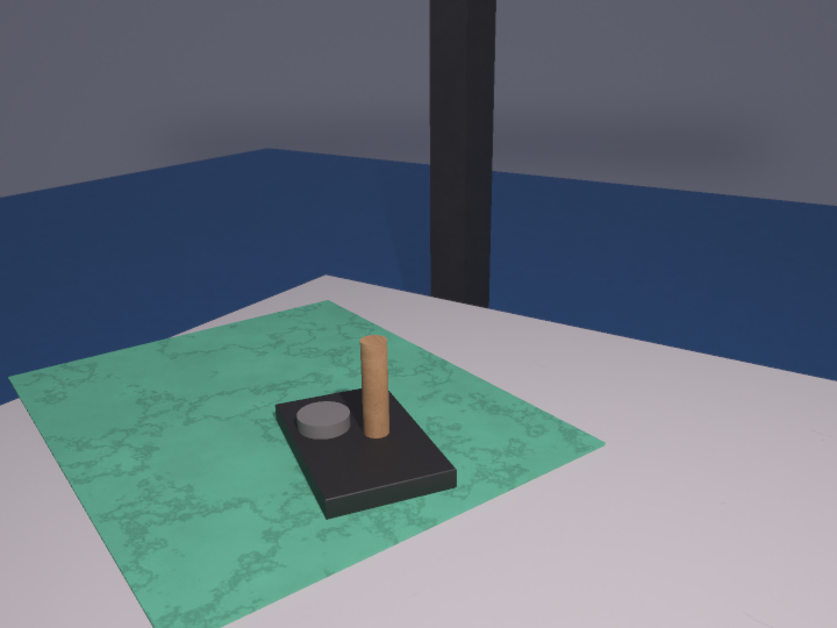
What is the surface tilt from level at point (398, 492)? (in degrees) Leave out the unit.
90
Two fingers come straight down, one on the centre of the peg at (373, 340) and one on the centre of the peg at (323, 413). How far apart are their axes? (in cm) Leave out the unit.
3.7
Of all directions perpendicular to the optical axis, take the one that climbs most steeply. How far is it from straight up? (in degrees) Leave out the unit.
21
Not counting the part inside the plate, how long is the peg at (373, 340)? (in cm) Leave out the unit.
6.7
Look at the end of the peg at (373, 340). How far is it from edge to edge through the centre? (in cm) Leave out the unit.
1.7
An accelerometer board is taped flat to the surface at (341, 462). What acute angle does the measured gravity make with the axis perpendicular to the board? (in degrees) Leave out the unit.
0
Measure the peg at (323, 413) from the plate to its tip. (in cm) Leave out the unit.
1.0
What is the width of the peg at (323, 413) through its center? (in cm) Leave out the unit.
3.6
